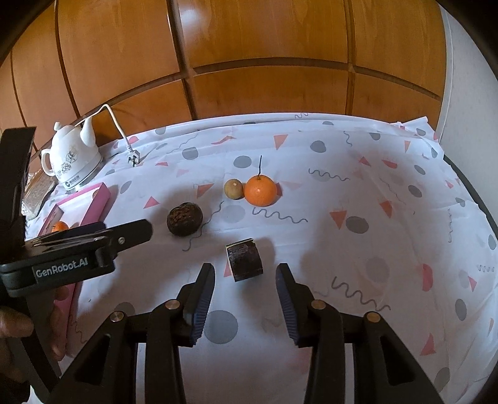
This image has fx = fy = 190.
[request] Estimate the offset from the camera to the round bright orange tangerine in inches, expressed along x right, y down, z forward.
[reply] [0.7, -1.2, 9.0]
